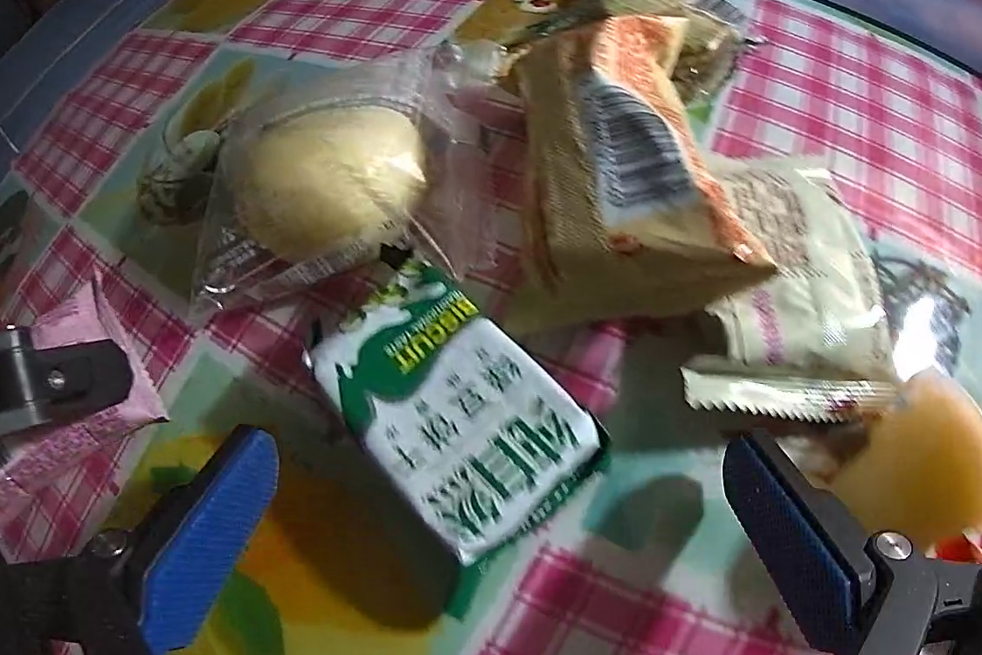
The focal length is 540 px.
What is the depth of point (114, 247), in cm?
18.4
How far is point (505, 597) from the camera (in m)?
0.110
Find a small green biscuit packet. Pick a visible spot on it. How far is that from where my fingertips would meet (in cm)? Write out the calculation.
Where the fingertips would meet: at (500, 417), depth ≈ 12.9 cm
Small green biscuit packet: at (474, 434), depth ≈ 10.8 cm
Forward = object depth - fingertip depth = 10.8 - 12.9 = -2.1 cm
Right of the fingertips ≈ -0.5 cm
Down from the fingertips ≈ -0.2 cm
Straight-line distance = sqrt(forward^2 + right^2 + down^2) = sqrt((-2.1)^2 + (-0.5)^2 + (-0.2)^2) = 2.2 cm
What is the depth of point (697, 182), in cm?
11.1
